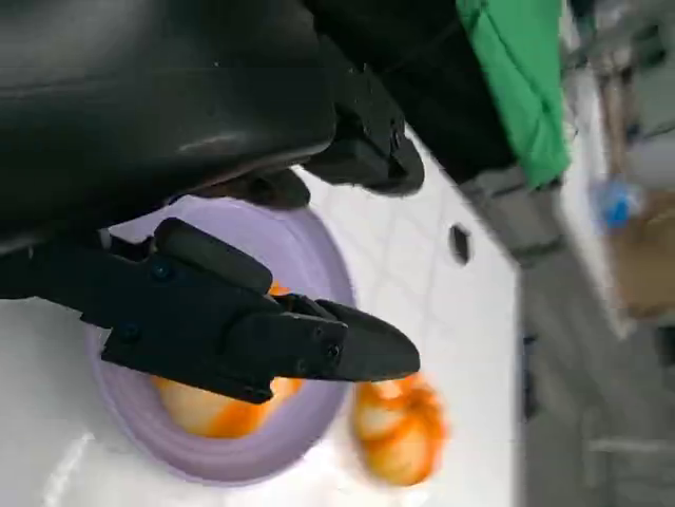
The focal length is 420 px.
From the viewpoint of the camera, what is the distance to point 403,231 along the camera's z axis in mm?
477

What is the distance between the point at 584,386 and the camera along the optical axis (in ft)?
9.67

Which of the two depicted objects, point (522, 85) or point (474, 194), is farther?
point (474, 194)

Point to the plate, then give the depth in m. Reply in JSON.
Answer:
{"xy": [301, 255], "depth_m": 0.329}

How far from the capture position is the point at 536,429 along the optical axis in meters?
2.27

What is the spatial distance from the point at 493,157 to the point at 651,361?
478.9 cm

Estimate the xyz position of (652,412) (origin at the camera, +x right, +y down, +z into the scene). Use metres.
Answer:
(2.991, 1.527, 3.970)

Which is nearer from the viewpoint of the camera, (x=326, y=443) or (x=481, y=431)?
(x=326, y=443)

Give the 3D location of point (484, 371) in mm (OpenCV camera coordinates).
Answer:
(187, 154, 548)

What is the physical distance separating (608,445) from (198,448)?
364.7 cm

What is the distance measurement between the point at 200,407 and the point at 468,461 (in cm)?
36.3

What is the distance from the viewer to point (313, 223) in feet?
1.06

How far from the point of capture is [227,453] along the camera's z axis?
9.70 inches

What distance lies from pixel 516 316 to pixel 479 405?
0.22m

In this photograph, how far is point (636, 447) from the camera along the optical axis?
3.27m

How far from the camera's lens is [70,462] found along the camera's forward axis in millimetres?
197

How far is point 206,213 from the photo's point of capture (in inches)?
10.93
